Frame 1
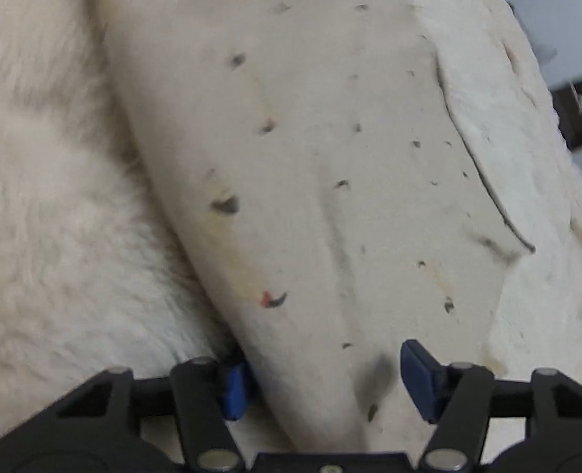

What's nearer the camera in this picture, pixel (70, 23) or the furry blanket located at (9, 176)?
The furry blanket located at (9, 176).
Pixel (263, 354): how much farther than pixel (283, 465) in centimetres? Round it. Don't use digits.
Six centimetres.
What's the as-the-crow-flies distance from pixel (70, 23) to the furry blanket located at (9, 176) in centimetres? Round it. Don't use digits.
Seven centimetres.
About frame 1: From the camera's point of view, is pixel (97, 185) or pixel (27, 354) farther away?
Pixel (97, 185).
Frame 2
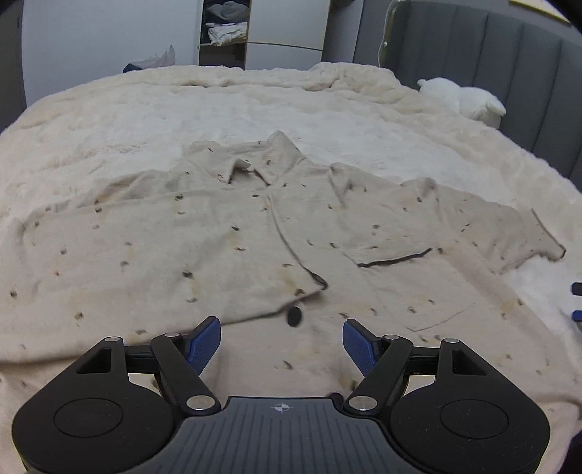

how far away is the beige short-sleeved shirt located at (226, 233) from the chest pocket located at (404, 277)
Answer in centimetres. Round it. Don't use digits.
Seventeen centimetres.
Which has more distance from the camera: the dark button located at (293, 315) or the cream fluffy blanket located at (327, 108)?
The cream fluffy blanket.
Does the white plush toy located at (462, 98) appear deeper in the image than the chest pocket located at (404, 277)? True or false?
True.
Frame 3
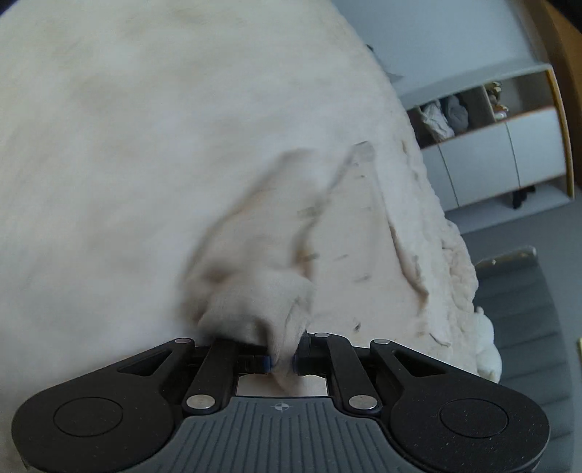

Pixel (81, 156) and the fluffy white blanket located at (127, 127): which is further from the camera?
The fluffy white blanket located at (127, 127).
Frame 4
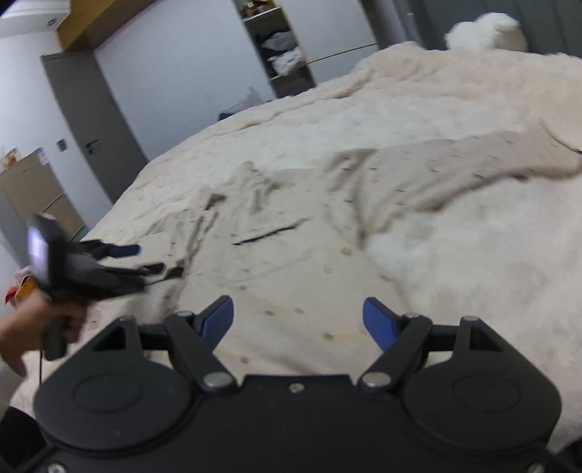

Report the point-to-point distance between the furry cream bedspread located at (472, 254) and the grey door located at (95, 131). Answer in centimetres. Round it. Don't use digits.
Two hundred eighty-four centimetres.
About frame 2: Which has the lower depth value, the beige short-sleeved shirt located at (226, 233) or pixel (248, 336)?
Pixel (248, 336).
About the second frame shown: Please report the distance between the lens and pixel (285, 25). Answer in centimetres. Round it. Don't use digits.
One hundred forty-four centimetres.
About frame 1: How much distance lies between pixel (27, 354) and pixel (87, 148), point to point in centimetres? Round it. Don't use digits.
Six centimetres.
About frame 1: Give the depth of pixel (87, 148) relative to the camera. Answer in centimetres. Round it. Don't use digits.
Eleven centimetres.
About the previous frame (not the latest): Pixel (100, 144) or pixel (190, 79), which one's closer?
Pixel (100, 144).
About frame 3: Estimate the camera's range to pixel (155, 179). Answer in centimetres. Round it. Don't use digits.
Twelve centimetres.
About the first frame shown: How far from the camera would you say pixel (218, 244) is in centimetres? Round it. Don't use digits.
Twelve centimetres.
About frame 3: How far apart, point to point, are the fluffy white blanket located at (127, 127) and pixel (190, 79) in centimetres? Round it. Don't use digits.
Seven centimetres.
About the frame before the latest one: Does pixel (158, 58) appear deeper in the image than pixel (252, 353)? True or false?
True.
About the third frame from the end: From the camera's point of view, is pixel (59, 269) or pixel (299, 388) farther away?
Pixel (59, 269).
